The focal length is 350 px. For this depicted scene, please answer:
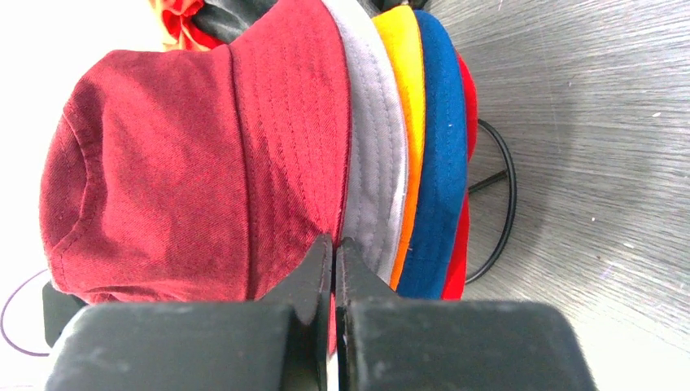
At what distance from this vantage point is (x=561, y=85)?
0.21 m

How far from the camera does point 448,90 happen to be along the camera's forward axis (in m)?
0.15

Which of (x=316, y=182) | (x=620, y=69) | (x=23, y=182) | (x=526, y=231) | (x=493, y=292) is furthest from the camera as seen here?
(x=23, y=182)

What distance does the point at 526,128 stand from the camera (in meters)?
0.24

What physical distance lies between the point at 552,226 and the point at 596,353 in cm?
7.0

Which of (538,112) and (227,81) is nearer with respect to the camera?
(227,81)

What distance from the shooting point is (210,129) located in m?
0.15

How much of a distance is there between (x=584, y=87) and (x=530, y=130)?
4.0cm

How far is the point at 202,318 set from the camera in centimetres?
3.4

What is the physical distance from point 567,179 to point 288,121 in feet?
0.55

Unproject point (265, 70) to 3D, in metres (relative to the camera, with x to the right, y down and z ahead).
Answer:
(-0.033, -0.057, 0.156)

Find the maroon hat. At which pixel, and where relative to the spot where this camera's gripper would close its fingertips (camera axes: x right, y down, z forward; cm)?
(187, 163), offset (-6.2, -3.3, 0.0)

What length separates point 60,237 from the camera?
15.7 cm

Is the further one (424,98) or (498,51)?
(498,51)

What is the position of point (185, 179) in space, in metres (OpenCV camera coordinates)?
(-0.066, -0.009, 0.148)

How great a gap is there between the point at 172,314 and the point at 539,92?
0.26 meters

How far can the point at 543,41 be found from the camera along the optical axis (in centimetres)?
23.0

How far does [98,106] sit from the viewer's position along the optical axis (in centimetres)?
16.2
